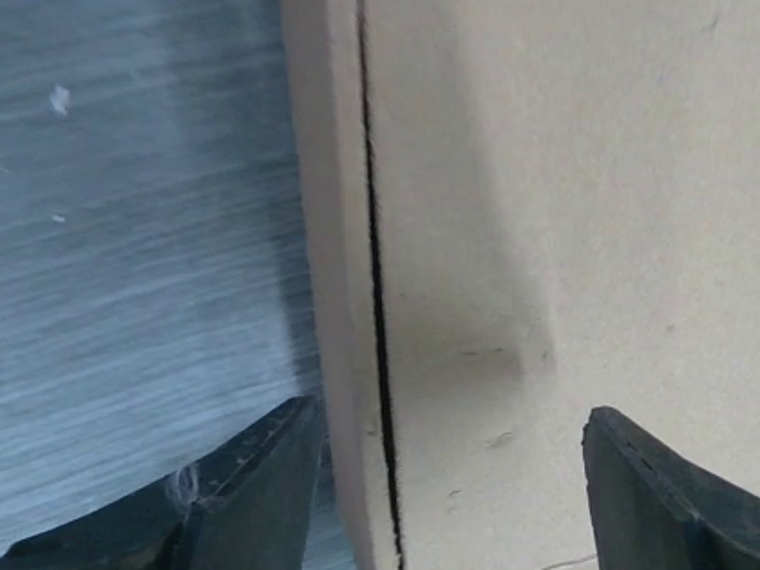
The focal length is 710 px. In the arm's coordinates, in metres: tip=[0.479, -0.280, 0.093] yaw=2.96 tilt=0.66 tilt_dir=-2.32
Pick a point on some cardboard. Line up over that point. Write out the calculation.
Cardboard: pixel (677, 158)
Spot straight below the gripper: (436, 396)
Error right in the picture ≈ 0.056 m
Error up in the picture ≈ 0.049 m
Picture right, in the arm's axes = (cos(yaw), sin(yaw)) = (cos(2.96), sin(2.96)) = (-0.984, 0.181)
Picture up, in the arm's axes = (-sin(yaw), cos(yaw)) = (-0.181, -0.984)
Move = error right · picture right + error up · picture up = 0.056 · (-0.984, 0.181) + 0.049 · (-0.181, -0.984) = (-0.064, -0.038) m
Target = tip + move = (0.479, -0.280) + (-0.064, -0.038) = (0.415, -0.318) m
Length of the move = √((-0.064)² + (-0.038)²) = 0.074 m
Lined up before moving (within 0.02 m)? 0.074 ≥ 0.02, so no
